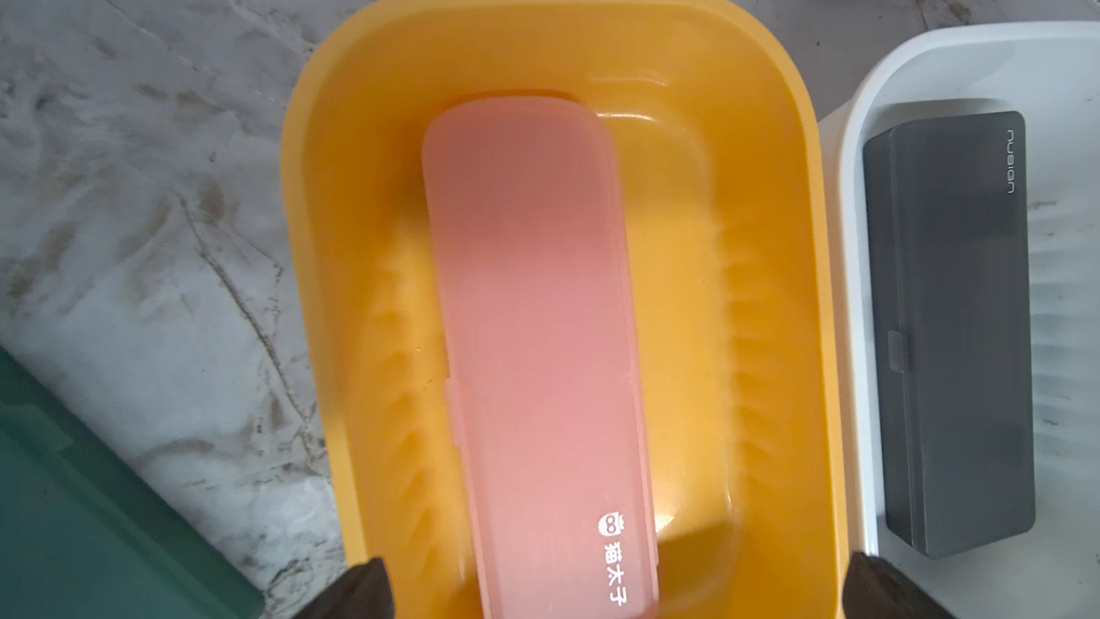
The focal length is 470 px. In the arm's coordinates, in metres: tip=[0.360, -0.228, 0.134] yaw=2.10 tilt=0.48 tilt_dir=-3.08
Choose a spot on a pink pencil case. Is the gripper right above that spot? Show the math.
Pink pencil case: at (543, 375)
Spot straight below the gripper: (563, 443)
Gap right in the picture ≈ -0.007 m
Gap up in the picture ≈ 0.025 m
Picture right, in the arm's axes = (cos(yaw), sin(yaw)) = (cos(2.10), sin(2.10)) = (-0.505, 0.863)
Picture up, in the arm's axes = (-sin(yaw), cos(yaw)) = (-0.863, -0.505)
Move = gap right · picture right + gap up · picture up = -0.007 · (-0.505, 0.863) + 0.025 · (-0.863, -0.505) = (-0.018, -0.019) m
New position = tip + move = (0.360, -0.228) + (-0.018, -0.019) = (0.342, -0.247) m
Length of the move = √((-0.018)² + (-0.019)²) = 0.026 m
Lined up (within 0.02 m)? 0.026 ≥ 0.02, so no
